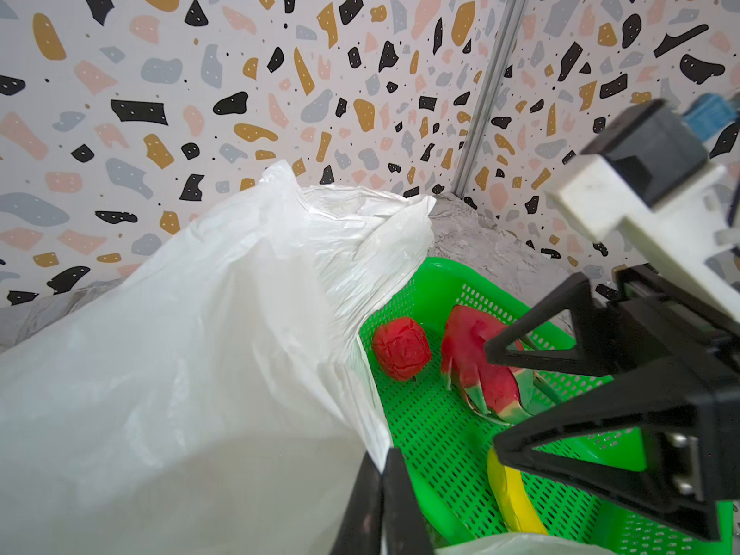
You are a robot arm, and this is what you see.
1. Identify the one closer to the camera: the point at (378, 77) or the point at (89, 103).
I'd say the point at (89, 103).
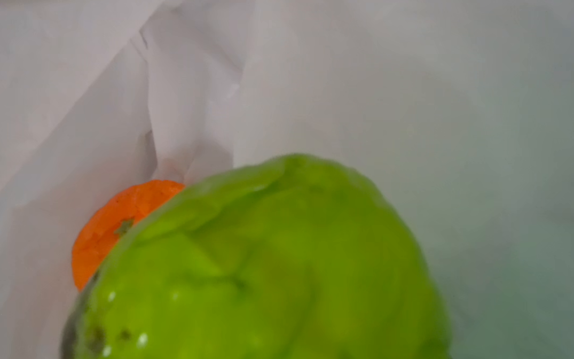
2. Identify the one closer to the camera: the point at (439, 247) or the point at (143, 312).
I'd say the point at (143, 312).
